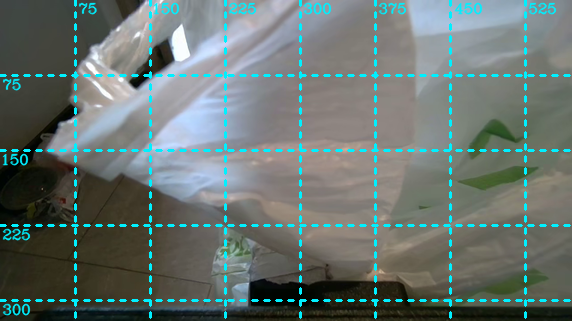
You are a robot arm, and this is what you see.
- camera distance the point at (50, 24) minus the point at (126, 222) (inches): 7.6
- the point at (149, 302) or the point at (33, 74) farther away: point at (33, 74)
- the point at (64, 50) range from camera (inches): 43.0
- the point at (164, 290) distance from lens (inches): 27.9
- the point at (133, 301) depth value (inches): 27.4
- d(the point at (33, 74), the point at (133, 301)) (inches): 34.2
